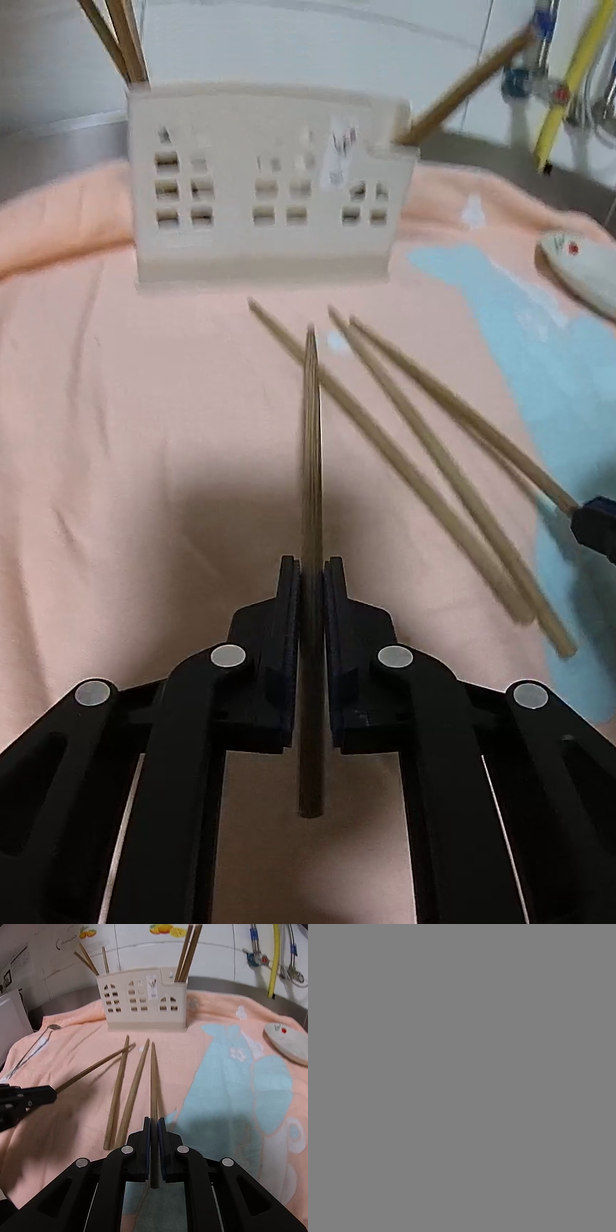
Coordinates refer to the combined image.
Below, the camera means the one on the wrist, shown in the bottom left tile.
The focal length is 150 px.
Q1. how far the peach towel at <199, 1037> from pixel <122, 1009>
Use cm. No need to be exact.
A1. Roughly 17 centimetres

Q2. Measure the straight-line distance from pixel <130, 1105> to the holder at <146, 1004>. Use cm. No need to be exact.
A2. Roughly 21 centimetres

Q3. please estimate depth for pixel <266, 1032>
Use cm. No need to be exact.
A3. Roughly 25 centimetres

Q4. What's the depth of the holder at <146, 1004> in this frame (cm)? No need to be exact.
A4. Roughly 27 centimetres

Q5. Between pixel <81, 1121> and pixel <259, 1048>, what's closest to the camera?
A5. Pixel <81, 1121>

